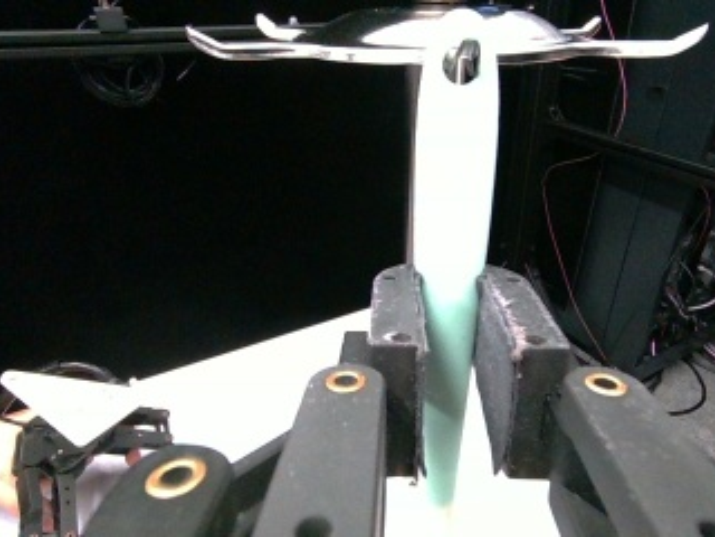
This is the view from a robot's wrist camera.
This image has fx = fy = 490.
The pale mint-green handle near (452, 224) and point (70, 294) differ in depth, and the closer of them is the pale mint-green handle near (452, 224).
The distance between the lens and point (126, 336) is 116 cm.
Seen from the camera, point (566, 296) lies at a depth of 153 cm.
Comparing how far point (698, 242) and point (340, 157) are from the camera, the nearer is point (340, 157).
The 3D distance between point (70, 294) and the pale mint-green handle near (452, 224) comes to 115 cm.
